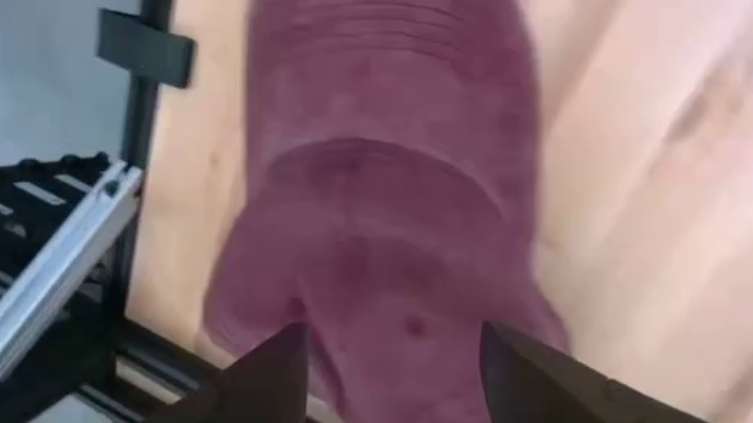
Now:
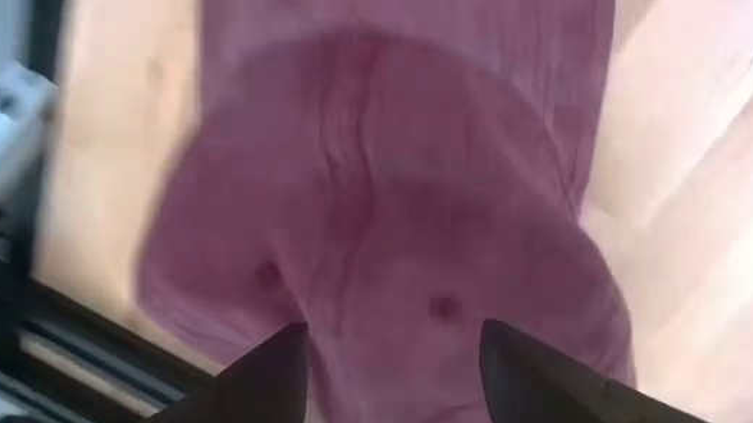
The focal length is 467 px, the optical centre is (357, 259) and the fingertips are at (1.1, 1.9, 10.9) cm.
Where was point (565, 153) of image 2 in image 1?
[509, 213]
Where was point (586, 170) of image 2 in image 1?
[529, 221]
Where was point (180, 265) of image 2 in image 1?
[234, 299]
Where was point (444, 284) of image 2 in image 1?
[418, 311]
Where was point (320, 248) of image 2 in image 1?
[331, 287]
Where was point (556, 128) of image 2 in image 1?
[500, 197]
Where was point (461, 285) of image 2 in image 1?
[431, 313]
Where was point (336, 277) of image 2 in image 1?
[342, 307]
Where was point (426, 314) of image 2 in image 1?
[406, 333]
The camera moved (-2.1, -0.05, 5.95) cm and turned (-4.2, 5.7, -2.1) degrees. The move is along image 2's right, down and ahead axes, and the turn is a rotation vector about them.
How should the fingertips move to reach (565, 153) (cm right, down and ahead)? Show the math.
In image 1: (509, 213)
Lens distortion: small
With the camera's turn undone = (509, 213) rotated by (4.2, -5.7, 2.1) degrees = (462, 185)
Parallax in x = 462 − 565 = -103 px
Pixels from centre = 462 − 357 = 105 px
Depth = (focal length × move right − pixels from centre × move ahead) ÷ parallax = (467 × (-2.1) − 105 × 5.95) ÷ (-103) = (-980.7 − 624.75) ÷ (-103) = -1605.45 ÷ (-103) = 15.6 cm
Right of the camera = (x − centre x) × depth ÷ focal length = (565 − 357) × 15.6 ÷ 467 = 6.9 cm
Down from the camera = (y − centre y) × depth ÷ focal length = (153 − 259) × 15.6 ÷ 467 = -3.5 cm
From the fingertips = (right, down, depth) − fingertips = (6.9, -3.5, 15.6) − (1.1, 1.9, 10.9) = (5.8, -5.4, 4.7) cm
Is that point where the fingertips would close? no
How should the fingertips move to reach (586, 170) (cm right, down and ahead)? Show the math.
In image 1: (529, 221)
Lens distortion: small
With the camera's turn undone = (529, 221) rotated by (4.2, -5.7, 2.1) degrees = (481, 193)
Parallax in x = 481 − 586 = -105 px
Pixels from centre = 481 − 357 = 124 px
Depth = (focal length × move right − pixels from centre × move ahead) ÷ parallax = (467 × (-2.1) − 124 × 5.95) ÷ (-105) = (-980.7 − 737.8) ÷ (-105) = -1718.5 ÷ (-105) = 16.4 cm
Right of the camera = (x − centre x) × depth ÷ focal length = (586 − 357) × 16.4 ÷ 467 = 8.0 cm
Down from the camera = (y − centre y) × depth ÷ focal length = (170 − 259) × 16.4 ÷ 467 = -3.1 cm
From the fingertips = (right, down, depth) − fingertips = (8.0, -3.1, 16.4) − (1.1, 1.9, 10.9) = (6.9, -5.0, 5.5) cm
Is that point where the fingertips would close? no
